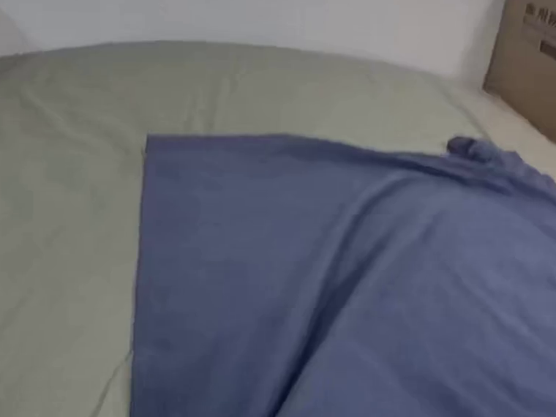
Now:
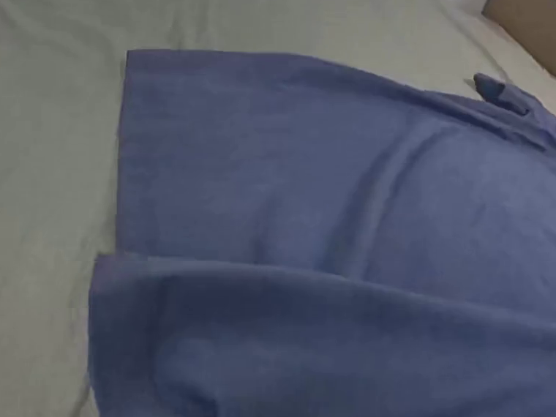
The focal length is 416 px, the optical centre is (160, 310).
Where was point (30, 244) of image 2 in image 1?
[54, 312]
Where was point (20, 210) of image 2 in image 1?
[47, 284]
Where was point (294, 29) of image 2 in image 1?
[295, 118]
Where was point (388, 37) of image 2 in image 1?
[385, 118]
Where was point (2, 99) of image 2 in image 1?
[35, 187]
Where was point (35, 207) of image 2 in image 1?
[60, 282]
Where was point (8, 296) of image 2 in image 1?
[33, 354]
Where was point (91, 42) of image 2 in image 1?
[113, 138]
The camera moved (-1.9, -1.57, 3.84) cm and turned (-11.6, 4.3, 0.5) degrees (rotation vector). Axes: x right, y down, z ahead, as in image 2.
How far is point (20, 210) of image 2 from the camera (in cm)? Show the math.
In image 1: (47, 284)
Lens distortion: too large to triangulate
Estimated depth ≈ 24.6 cm
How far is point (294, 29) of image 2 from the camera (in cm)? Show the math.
In image 1: (295, 118)
Lens distortion: too large to triangulate
Estimated depth ≈ 41.0 cm
